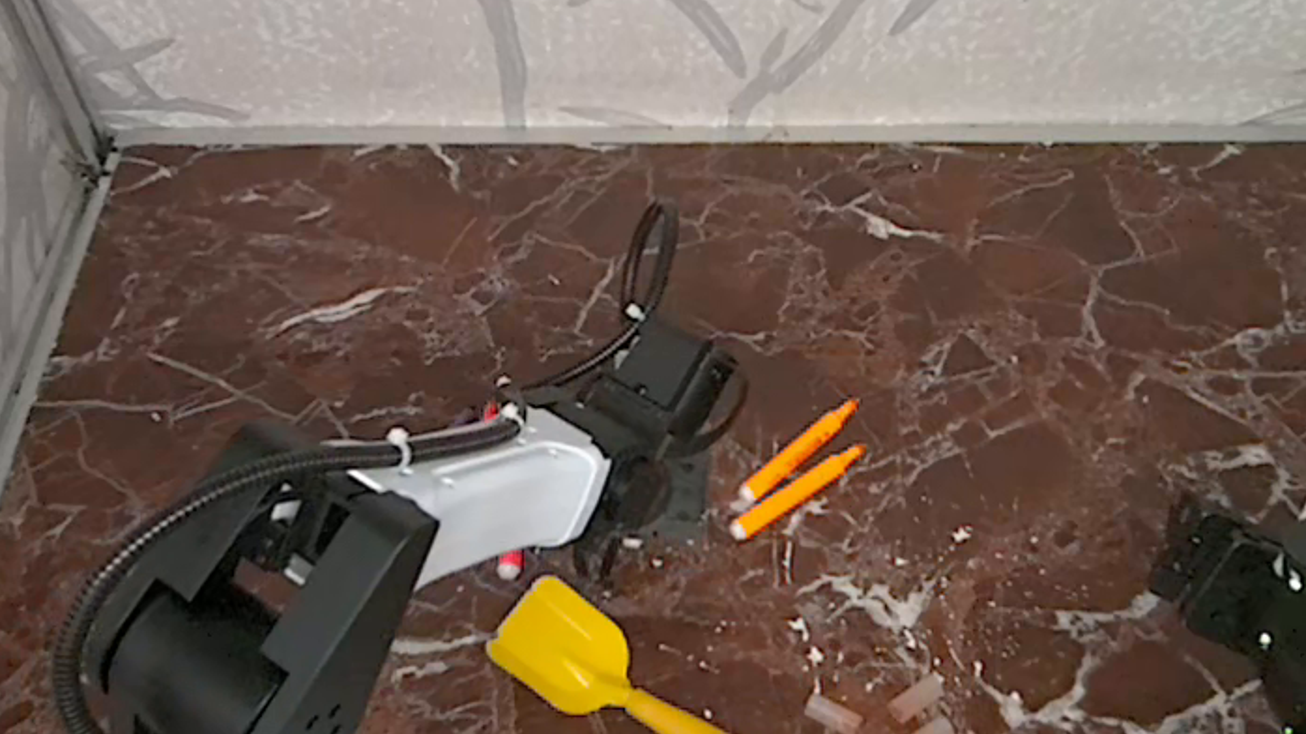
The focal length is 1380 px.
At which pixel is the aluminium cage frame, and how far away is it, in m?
(81, 120), 1.235 m
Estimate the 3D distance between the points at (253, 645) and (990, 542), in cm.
60.6
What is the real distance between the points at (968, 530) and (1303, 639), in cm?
33.8
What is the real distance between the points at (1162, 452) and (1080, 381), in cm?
8.2
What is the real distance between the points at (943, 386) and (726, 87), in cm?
34.6
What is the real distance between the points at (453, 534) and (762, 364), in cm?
51.2
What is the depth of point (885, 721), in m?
0.901
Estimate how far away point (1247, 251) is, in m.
1.169
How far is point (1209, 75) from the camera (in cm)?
124.3
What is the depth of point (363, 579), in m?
0.518
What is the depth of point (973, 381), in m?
1.078
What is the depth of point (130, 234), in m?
1.168
